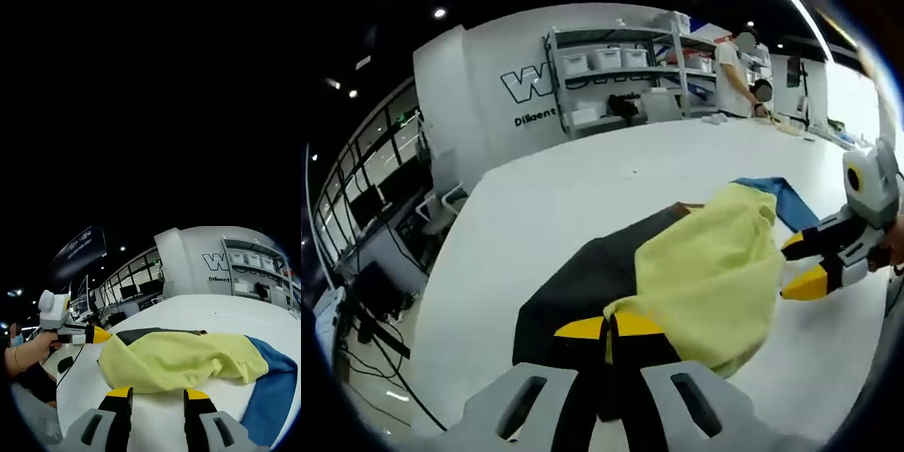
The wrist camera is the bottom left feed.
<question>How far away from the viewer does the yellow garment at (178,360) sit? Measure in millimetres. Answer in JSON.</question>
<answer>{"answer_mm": 149}</answer>
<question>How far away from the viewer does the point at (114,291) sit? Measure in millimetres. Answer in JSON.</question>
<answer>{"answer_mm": 4526}</answer>
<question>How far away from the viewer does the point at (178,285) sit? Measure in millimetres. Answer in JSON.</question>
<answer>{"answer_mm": 2150}</answer>
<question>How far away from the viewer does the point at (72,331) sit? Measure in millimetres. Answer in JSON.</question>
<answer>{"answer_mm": 142}</answer>
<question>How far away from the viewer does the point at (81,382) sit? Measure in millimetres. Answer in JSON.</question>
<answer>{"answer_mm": 189}</answer>
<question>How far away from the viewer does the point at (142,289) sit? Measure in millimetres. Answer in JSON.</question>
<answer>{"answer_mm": 3273}</answer>
